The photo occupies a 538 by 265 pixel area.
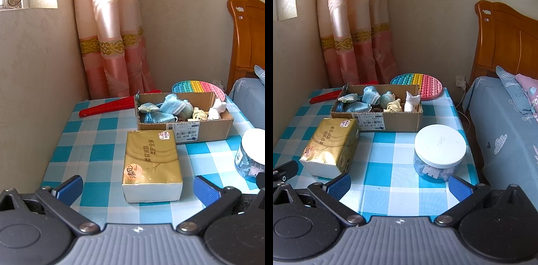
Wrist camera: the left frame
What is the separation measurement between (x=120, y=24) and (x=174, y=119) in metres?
0.45

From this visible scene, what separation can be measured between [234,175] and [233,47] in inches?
41.74

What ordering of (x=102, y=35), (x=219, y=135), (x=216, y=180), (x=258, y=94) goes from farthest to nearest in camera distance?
(x=258, y=94) > (x=102, y=35) > (x=219, y=135) > (x=216, y=180)

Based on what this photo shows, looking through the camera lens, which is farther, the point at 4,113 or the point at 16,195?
the point at 4,113

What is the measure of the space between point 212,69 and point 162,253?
1.36 meters

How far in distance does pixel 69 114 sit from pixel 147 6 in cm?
89.3

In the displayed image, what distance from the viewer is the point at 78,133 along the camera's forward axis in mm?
458

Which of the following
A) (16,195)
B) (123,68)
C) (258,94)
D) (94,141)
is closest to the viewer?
(16,195)

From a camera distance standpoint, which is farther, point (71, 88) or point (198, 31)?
point (198, 31)

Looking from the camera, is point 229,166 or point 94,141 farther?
point 94,141

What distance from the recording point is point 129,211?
273 mm

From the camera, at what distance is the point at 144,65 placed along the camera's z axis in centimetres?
104.6

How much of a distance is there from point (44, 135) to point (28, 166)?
10.0 centimetres

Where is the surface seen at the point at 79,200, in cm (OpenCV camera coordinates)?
(-10.3, 12.8, 29.7)

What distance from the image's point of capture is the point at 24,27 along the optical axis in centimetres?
26.1

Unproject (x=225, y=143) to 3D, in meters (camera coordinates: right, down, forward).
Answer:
(0.228, 0.025, 0.375)

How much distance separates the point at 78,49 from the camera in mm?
613

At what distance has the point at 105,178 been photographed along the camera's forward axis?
0.33m

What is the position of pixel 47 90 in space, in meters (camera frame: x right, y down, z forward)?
(-0.219, -0.110, 0.393)

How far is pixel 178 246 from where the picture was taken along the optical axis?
47 millimetres

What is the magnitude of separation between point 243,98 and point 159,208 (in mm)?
989

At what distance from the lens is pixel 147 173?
10.23 inches

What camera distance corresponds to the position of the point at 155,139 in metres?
0.32
